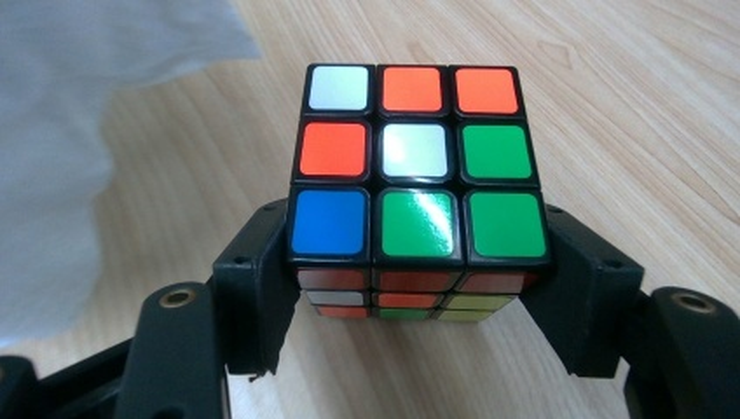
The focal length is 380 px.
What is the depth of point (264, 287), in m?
0.064
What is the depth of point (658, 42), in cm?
18.2
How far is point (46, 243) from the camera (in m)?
0.145
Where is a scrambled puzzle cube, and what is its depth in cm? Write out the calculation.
Location: (417, 227)
Opposite edges: (292, 190), (540, 194)
Apparent size = √((540 − 292)² + (194 − 190)²) = 248 px
Physical size ≈ 4.8 cm
Depth = focal length × physical size ÷ apparent size = 380 × 4.8 ÷ 248 = 7.4 cm
